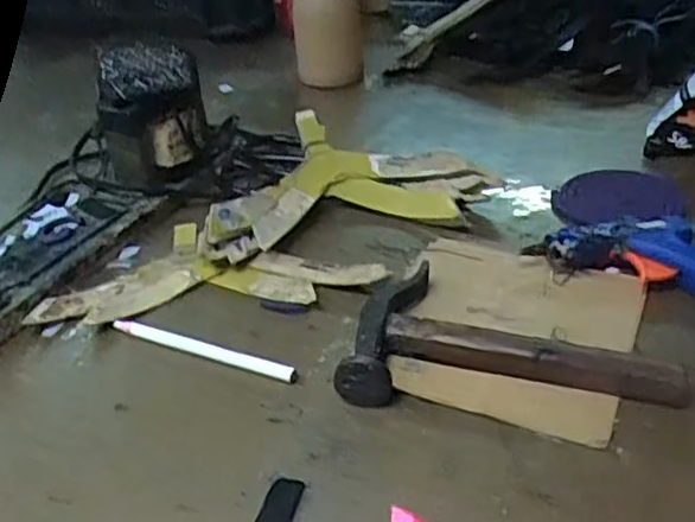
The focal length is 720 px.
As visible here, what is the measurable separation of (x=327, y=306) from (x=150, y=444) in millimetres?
153

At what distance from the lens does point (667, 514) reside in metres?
0.352

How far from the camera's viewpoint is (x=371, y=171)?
2.026 feet

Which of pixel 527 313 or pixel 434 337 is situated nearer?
pixel 434 337

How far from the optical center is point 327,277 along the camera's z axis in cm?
52.6

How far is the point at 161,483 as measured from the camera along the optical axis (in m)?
0.387

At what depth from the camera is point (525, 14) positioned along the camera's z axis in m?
0.831

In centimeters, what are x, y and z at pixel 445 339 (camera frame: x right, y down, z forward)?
(5.8, 4.7, 43.0)

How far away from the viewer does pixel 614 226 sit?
1.683 ft

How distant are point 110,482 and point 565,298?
30.6 centimetres

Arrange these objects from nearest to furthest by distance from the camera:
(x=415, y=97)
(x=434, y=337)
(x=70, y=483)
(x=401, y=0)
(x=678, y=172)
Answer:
(x=70, y=483)
(x=434, y=337)
(x=678, y=172)
(x=415, y=97)
(x=401, y=0)

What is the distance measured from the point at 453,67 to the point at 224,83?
0.296 meters

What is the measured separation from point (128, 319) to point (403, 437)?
0.700 feet

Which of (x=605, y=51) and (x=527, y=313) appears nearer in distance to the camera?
(x=527, y=313)

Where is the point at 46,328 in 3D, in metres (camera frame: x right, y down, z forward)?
(-0.208, 0.046, 0.497)

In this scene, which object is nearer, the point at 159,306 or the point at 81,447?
the point at 81,447

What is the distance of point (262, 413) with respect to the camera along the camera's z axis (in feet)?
1.382

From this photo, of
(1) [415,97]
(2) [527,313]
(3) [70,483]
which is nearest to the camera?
(3) [70,483]

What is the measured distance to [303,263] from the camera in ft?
1.792

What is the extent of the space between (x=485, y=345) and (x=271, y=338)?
14.3cm

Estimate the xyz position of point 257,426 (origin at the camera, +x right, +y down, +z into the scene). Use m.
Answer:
(-0.051, 0.095, 0.413)

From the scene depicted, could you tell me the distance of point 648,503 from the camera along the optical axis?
35.6 cm

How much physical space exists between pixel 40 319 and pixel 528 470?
33.6cm
